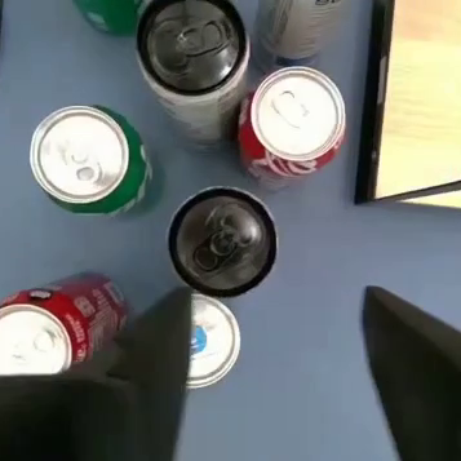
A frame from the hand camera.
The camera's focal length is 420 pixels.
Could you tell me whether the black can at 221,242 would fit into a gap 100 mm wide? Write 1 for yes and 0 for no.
1
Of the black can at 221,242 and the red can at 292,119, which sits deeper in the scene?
red can
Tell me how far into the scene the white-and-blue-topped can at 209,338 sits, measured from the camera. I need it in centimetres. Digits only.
21.3
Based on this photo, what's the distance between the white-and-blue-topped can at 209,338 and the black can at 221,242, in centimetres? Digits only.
5.2
